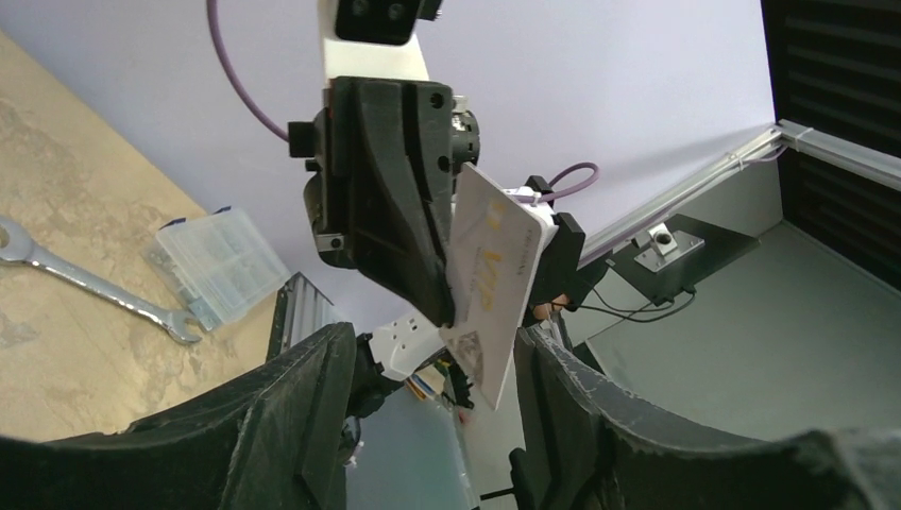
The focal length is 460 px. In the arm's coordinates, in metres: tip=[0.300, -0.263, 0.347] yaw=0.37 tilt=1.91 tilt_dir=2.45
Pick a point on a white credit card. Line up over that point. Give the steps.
White credit card: pixel (498, 236)
Where the gripper would land: (433, 332)
Error right in the image: about -0.009 m, ignoring height (the point only appears right of the landing spot because of the viewpoint)
Error up in the image: about 0.023 m
Image right, in the arm's axes = (cos(yaw), sin(yaw)) = (cos(0.37), sin(0.37)) = (0.932, 0.362)
Image up, in the arm's axes = (-sin(yaw), cos(yaw)) = (-0.362, 0.932)
Move = error right * image right + error up * image up = -0.009 * (0.932, 0.362) + 0.023 * (-0.362, 0.932) = (-0.017, 0.018) m
Goal = tip + move = (0.300, -0.263) + (-0.017, 0.018) = (0.283, -0.245) m
Length of the move = sqrt((-0.017)^2 + 0.018^2) = 0.025 m
Lined up to begin with (within 0.02 m)? 0.025 >= 0.02, so no
